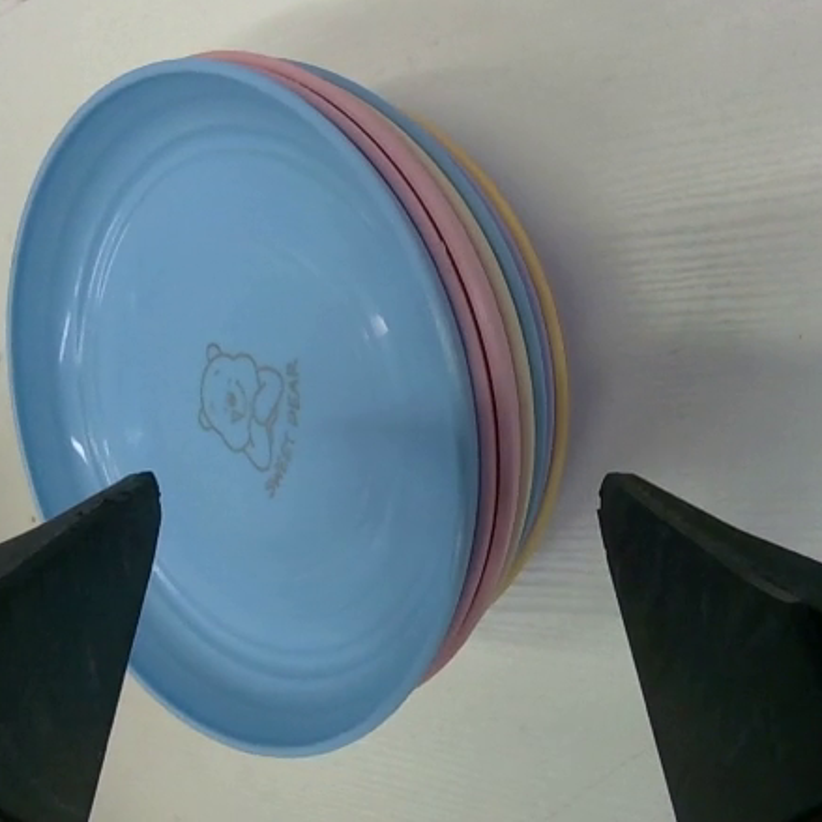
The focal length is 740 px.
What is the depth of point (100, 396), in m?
0.265
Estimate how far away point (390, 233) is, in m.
0.163
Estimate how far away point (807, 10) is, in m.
0.200
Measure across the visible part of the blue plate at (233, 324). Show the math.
Real size: about 18.6 cm
Edges: (133, 71), (355, 737)
Apparent size = sqrt((355 - 133)^2 + (737 - 71)^2) = 702 px
